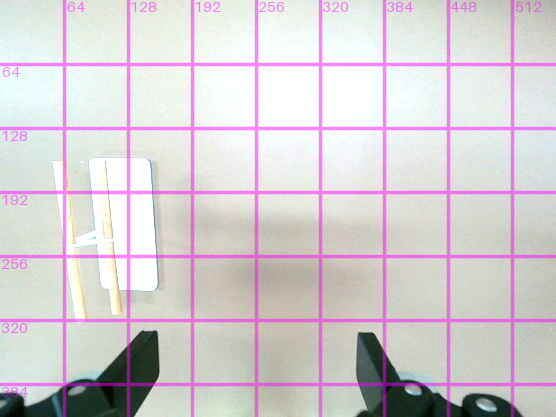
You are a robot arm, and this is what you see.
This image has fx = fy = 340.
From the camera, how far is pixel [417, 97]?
522 mm
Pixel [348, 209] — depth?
565 mm
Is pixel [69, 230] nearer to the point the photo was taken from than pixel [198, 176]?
yes
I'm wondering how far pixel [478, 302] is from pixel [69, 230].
666 mm
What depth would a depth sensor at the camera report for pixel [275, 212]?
576 mm
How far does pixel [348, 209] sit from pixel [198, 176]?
260 mm
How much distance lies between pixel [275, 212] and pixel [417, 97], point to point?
291 mm
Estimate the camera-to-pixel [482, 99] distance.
516 mm
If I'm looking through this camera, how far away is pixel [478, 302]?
580 mm
